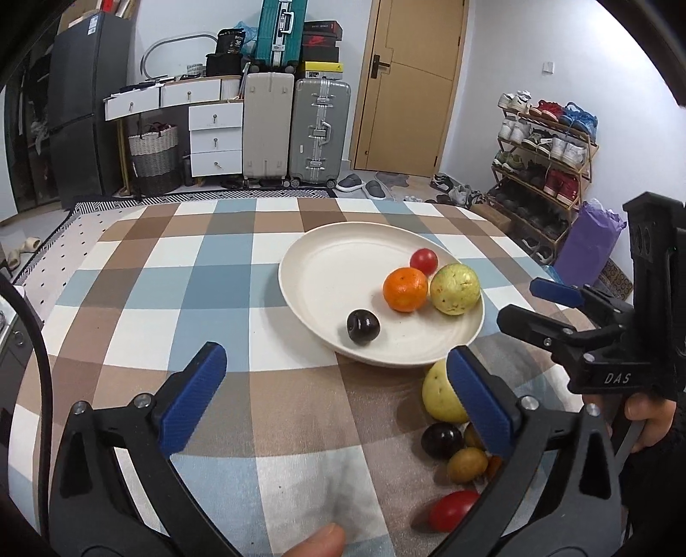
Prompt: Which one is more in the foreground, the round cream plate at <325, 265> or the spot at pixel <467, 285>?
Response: the spot at pixel <467, 285>

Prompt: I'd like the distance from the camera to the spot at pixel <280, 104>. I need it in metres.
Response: 1.324 m

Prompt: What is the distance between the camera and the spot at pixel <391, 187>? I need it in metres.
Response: 1.920 m

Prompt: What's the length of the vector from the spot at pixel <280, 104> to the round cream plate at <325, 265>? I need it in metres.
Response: 1.468 m

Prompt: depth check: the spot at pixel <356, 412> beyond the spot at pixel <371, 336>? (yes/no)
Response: no

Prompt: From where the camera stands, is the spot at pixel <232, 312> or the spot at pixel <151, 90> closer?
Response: the spot at pixel <232, 312>

